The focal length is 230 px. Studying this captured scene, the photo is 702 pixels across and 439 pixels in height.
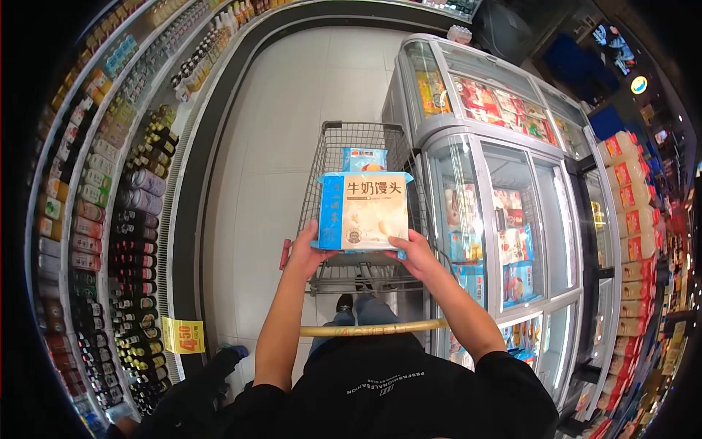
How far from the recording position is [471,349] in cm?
40.1

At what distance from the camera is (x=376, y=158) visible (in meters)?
1.099

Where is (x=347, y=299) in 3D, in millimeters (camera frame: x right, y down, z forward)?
(-132, 482, 1442)

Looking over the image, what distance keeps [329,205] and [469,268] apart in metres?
0.716

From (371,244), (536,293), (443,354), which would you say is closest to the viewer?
(371,244)

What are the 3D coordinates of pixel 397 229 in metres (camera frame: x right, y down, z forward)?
(0.071, 0.006, 0.540)

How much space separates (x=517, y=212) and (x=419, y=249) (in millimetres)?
1048

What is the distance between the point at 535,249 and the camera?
1.054m

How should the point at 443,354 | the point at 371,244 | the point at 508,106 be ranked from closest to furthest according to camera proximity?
1. the point at 371,244
2. the point at 443,354
3. the point at 508,106

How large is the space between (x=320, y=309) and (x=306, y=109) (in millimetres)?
1592

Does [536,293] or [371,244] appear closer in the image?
[371,244]

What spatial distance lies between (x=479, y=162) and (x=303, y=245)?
679mm

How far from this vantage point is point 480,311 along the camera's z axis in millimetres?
405

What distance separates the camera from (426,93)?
116.2cm

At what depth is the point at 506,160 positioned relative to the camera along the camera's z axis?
34.80 inches

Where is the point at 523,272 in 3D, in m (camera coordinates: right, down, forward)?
(0.892, 0.260, 1.041)

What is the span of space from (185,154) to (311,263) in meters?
1.299

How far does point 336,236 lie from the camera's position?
0.528 m

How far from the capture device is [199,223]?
1.215 metres

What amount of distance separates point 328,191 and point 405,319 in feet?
3.215

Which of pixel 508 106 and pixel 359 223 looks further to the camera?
pixel 508 106

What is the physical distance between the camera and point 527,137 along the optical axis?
0.806 m
